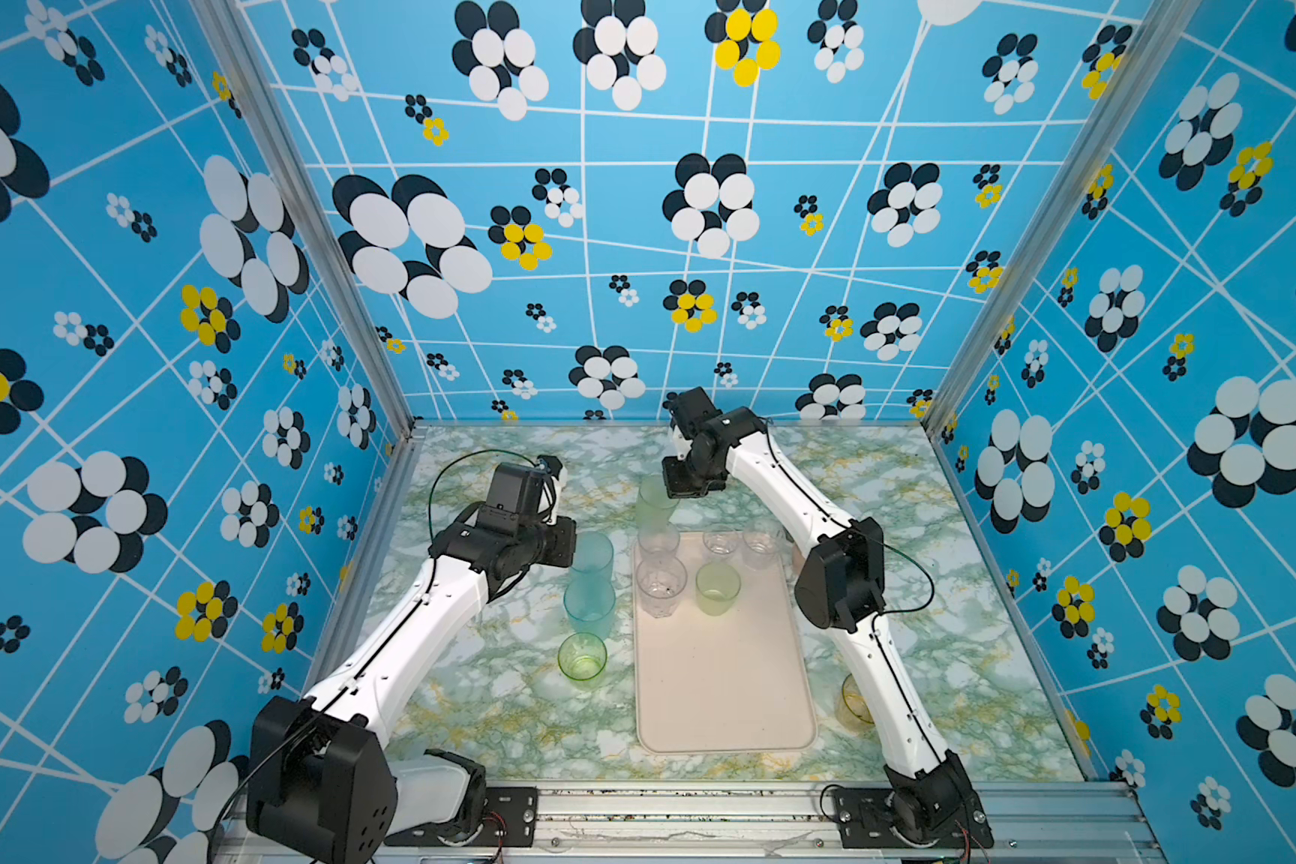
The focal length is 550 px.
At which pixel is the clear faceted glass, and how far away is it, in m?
(762, 538), 1.009 m
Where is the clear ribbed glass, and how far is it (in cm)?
(720, 542), 100.9 cm
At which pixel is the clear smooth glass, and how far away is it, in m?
(660, 580), 0.957 m
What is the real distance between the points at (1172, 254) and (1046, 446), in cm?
32.3
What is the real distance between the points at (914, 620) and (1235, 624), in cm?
37.6
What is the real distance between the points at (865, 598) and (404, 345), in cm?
95.7
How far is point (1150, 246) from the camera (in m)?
0.740
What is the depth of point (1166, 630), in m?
0.724
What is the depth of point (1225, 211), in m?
0.647
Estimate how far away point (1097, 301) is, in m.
0.837
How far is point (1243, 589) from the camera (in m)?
0.633
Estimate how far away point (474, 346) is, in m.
1.123
